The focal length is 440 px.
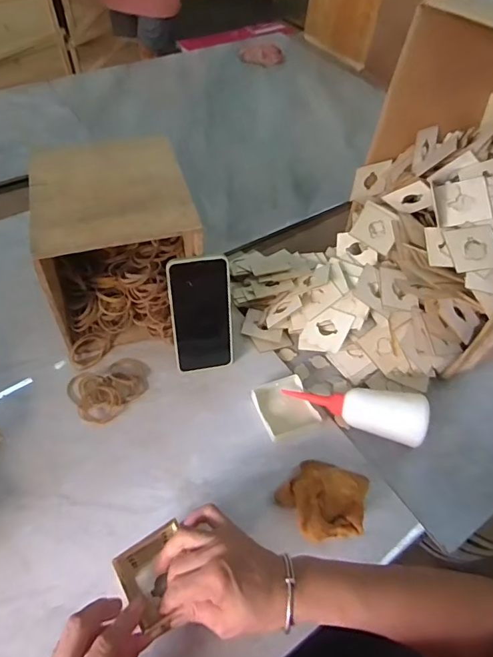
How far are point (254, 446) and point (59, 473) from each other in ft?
0.795

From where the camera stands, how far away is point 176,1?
6.098ft

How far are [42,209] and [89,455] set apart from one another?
1.019 ft

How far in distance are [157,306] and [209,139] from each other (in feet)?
1.915

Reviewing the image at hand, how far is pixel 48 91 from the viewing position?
1073 mm

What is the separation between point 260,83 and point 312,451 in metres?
1.071

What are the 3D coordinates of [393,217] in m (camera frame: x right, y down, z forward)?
(0.212, -0.164, 0.643)

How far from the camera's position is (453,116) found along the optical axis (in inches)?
25.96

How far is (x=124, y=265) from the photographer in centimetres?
61.7

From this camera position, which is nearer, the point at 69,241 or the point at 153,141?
the point at 69,241

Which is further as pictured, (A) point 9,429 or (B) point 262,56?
(B) point 262,56

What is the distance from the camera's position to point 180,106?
1.101 m

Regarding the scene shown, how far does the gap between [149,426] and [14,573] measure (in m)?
0.208

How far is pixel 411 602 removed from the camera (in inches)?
14.56

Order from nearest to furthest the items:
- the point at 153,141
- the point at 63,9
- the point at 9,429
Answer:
the point at 9,429, the point at 153,141, the point at 63,9

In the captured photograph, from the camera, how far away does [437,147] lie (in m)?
0.681

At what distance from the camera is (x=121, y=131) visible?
100.9 centimetres

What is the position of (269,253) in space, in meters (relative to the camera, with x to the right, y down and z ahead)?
(0.042, -0.141, 0.816)

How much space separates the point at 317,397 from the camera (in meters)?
0.604

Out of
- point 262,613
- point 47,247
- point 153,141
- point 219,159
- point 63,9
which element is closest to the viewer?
point 262,613

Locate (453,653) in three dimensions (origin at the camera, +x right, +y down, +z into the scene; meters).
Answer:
(0.154, 0.242, 0.354)

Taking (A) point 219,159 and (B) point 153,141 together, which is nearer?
(B) point 153,141

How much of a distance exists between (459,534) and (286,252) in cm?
49.1
